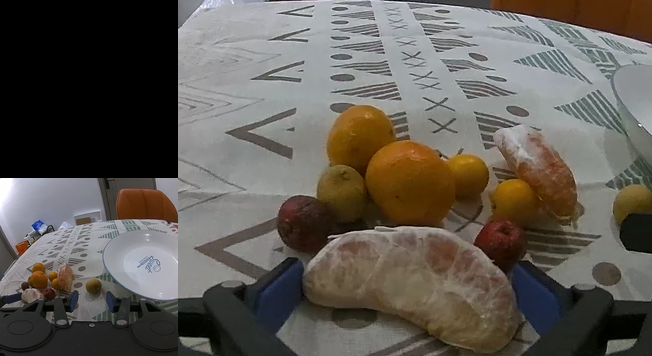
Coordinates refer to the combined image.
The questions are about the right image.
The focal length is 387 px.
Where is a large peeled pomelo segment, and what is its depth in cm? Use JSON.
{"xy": [415, 290], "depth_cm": 14.6}
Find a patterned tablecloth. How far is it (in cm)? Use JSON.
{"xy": [181, 139], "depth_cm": 21.3}
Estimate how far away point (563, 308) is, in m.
0.100
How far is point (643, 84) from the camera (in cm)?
29.7
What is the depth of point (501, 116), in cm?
26.4
